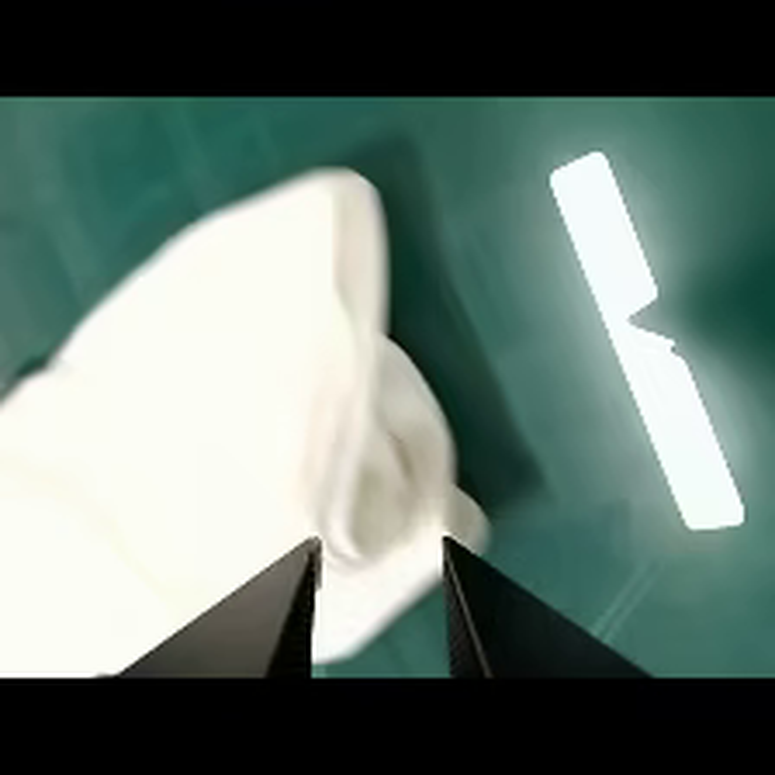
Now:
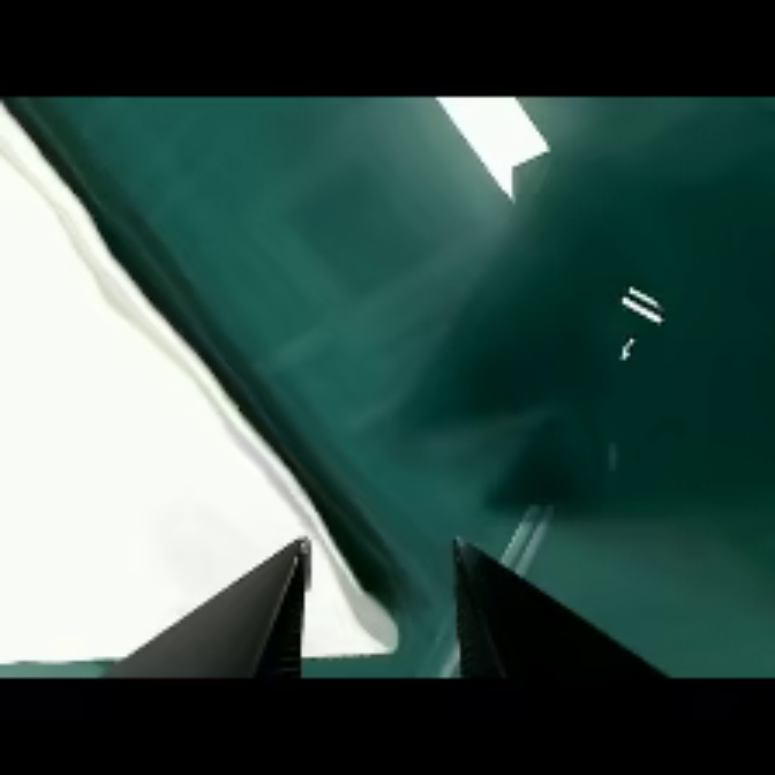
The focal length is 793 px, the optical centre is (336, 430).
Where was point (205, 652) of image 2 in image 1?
on the gripper
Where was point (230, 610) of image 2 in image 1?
on the gripper
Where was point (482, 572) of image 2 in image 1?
on the gripper
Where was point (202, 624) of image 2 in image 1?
on the gripper
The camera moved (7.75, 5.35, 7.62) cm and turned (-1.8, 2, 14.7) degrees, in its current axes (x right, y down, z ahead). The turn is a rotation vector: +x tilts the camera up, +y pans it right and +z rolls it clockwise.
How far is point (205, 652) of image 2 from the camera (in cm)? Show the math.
In image 1: it moves with the camera, so can't triangulate
Depth ≈ 13.6 cm
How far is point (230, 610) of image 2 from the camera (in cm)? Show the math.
In image 1: it moves with the camera, so can't triangulate
Depth ≈ 15.3 cm
